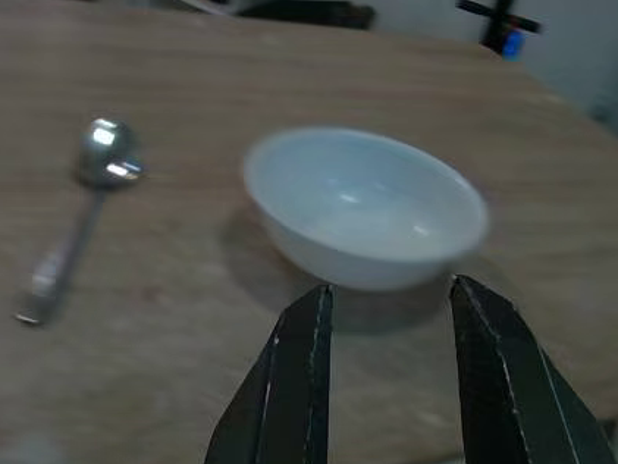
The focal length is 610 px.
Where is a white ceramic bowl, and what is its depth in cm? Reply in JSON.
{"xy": [361, 210], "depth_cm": 39.9}
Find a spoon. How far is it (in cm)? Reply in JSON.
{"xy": [107, 166], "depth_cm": 37.4}
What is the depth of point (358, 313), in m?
0.323
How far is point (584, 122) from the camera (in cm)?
72.8
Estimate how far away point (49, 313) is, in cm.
27.4
